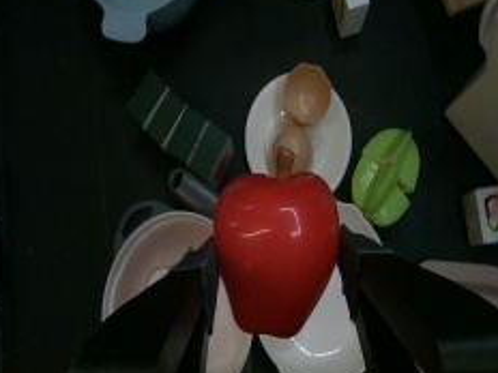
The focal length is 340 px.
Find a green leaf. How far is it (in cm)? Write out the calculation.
Pixel: (387, 163)
Opposite edges: (357, 167), (414, 186)
Apparent size = √((414 − 357)² + (186 − 167)²) = 60 px
Real size ≈ 5.4 cm
Distance = focal length × real size ÷ apparent size = 340 × 5.4 ÷ 60 = 30.6 cm
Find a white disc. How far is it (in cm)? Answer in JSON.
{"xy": [310, 359], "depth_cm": 28.4}
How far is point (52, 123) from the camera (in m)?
0.318
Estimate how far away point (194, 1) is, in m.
0.332
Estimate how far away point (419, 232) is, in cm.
30.9
